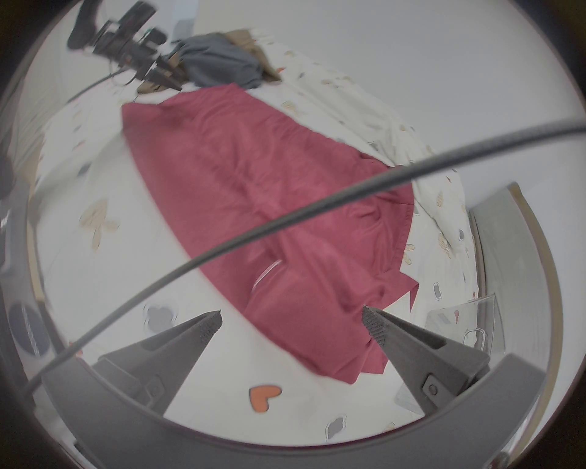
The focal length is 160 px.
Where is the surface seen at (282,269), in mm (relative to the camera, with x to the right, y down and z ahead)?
(-9, 33, 151)

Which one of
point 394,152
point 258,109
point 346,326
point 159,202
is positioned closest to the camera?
point 346,326

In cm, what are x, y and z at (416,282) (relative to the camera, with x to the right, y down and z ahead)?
(21.7, 8.4, 22.5)

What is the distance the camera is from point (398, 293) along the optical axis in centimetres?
22.0

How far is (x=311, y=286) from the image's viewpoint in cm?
15.8

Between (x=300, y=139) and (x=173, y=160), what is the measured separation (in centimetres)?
23.6

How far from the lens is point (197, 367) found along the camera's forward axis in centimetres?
12.7

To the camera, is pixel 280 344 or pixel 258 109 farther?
pixel 258 109

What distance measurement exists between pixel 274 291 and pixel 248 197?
0.441 feet

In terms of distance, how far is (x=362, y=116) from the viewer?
1.407 feet

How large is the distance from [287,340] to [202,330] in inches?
3.87

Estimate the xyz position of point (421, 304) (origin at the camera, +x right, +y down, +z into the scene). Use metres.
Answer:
(0.277, 0.149, 0.261)

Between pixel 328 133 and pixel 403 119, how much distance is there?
0.687 meters

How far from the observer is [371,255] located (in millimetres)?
249

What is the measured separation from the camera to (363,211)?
27.4 cm

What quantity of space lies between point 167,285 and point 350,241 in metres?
0.261

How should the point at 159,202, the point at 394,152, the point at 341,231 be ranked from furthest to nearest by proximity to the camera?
1. the point at 394,152
2. the point at 341,231
3. the point at 159,202

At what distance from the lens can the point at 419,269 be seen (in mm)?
296

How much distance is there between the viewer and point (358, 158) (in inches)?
11.46

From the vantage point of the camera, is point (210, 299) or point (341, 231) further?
point (341, 231)

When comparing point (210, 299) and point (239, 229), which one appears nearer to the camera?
point (210, 299)

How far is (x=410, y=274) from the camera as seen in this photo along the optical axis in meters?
0.279

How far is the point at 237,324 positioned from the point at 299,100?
62.6 cm
